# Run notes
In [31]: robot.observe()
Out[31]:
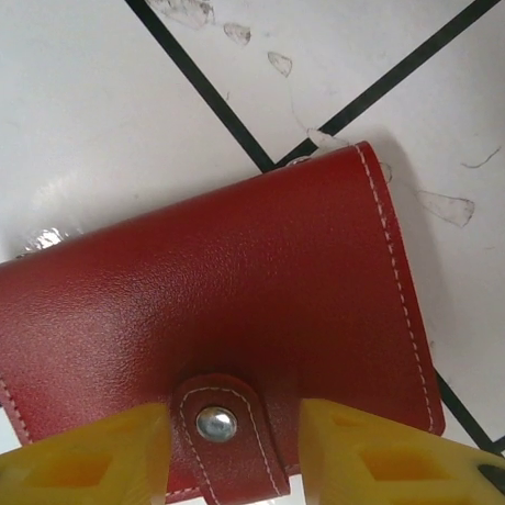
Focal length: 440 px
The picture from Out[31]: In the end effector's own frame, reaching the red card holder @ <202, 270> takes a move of 0 inches left, 1 inch up and 1 inch forward.
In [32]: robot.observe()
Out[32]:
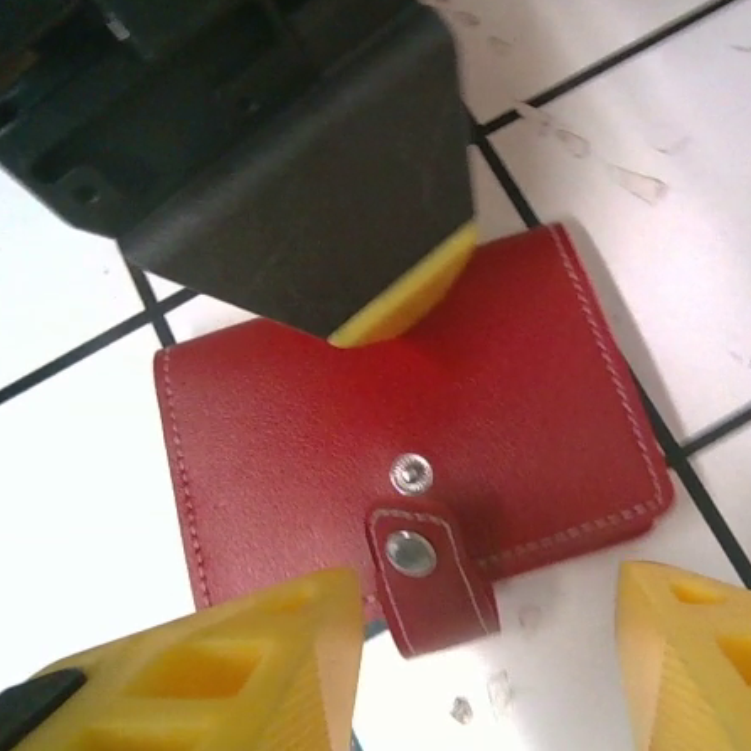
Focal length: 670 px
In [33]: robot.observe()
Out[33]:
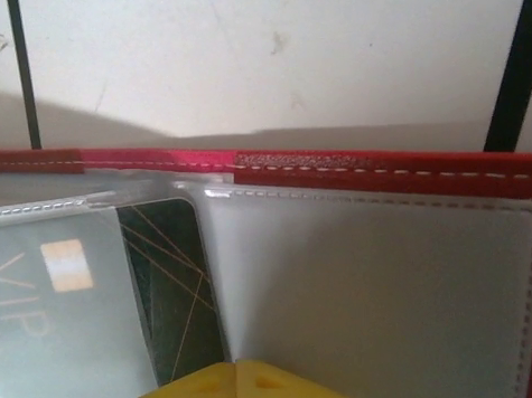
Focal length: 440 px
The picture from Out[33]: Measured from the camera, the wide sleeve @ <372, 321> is 3 inches away.
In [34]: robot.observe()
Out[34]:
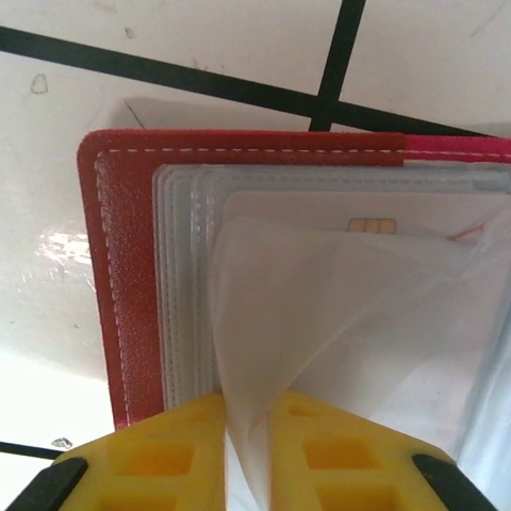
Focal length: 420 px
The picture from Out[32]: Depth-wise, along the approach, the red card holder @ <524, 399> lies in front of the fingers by 2 inches.
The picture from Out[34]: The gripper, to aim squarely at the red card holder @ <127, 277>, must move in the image up.
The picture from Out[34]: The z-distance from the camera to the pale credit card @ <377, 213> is 3 inches.
